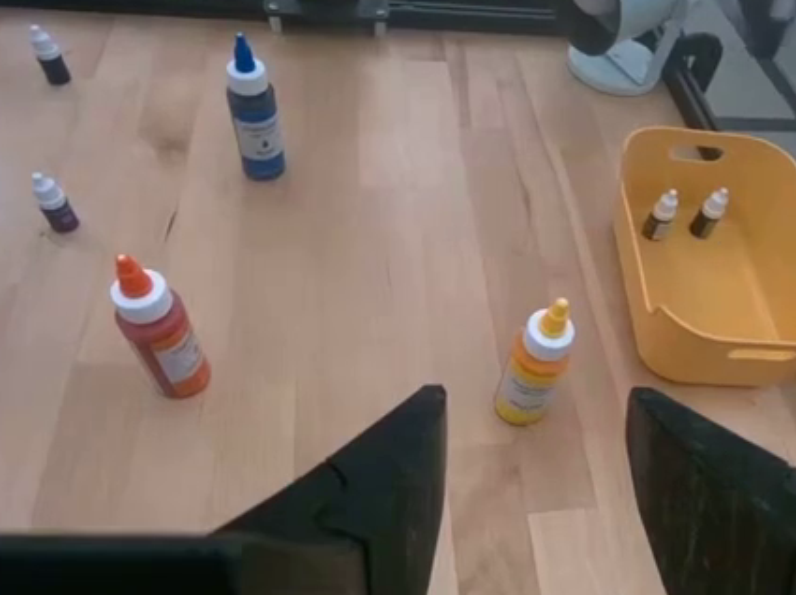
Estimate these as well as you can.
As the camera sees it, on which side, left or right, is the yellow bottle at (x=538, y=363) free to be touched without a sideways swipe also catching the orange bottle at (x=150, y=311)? right
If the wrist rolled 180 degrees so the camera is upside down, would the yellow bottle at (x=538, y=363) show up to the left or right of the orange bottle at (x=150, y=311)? left
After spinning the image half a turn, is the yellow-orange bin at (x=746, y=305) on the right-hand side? no
